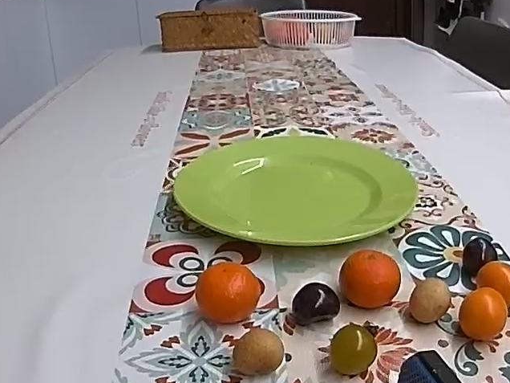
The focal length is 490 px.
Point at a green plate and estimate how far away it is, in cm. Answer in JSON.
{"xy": [301, 191], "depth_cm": 44.9}
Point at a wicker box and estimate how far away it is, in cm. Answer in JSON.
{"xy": [220, 28], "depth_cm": 119.3}
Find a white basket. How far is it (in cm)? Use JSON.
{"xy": [296, 28], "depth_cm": 116.5}
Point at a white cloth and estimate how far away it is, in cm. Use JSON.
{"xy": [15, 260], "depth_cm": 39.2}
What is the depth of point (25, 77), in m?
1.87
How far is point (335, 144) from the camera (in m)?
0.51
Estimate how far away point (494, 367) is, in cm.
24.2
